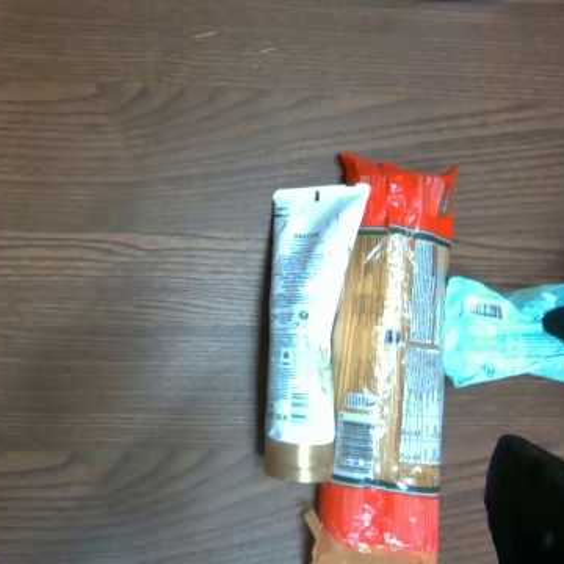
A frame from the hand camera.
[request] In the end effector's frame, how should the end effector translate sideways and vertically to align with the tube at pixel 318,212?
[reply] It's 8 cm to the right and 5 cm down in the gripper's frame.
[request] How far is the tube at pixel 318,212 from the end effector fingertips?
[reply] 30 cm away.
